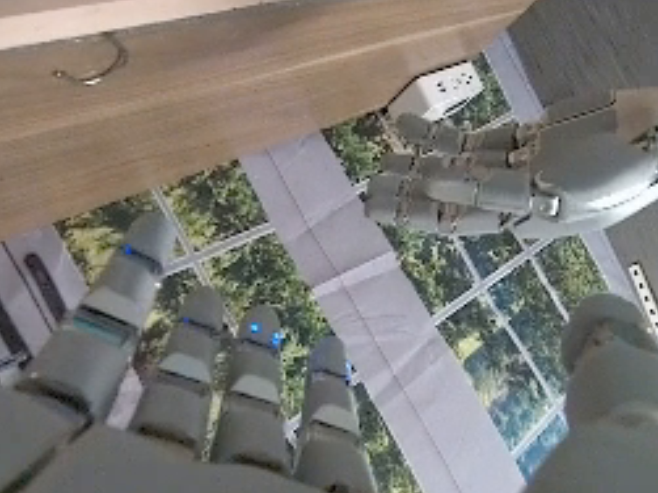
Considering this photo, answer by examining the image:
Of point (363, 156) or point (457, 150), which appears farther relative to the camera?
point (363, 156)

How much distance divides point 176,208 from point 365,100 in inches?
11.94

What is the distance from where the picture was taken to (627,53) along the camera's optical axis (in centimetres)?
185.5

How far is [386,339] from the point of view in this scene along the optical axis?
28.93 inches

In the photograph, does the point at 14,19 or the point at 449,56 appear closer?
the point at 14,19

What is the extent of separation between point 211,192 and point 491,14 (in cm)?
42.8

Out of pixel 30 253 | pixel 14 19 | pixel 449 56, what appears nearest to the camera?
pixel 14 19

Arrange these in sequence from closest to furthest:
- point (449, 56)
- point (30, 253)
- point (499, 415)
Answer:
point (30, 253)
point (499, 415)
point (449, 56)

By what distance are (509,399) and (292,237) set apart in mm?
370

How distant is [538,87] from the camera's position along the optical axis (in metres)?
2.051

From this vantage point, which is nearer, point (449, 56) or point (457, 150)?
point (457, 150)

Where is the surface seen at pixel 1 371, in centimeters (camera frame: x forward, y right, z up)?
(49.9, -28.4, -10.1)

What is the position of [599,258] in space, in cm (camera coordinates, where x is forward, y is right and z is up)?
(102.0, 47.3, -2.3)

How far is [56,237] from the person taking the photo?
22.59 inches

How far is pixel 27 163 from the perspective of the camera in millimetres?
456

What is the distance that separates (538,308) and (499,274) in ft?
0.280

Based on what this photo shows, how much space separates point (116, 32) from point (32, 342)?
28.0 cm

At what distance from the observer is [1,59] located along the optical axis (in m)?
0.343

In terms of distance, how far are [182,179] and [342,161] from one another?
241 millimetres

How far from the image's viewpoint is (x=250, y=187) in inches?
28.48

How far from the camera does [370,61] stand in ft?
2.283

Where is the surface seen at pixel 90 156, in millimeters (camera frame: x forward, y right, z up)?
(502, -199, 67)

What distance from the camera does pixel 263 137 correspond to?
71.0cm
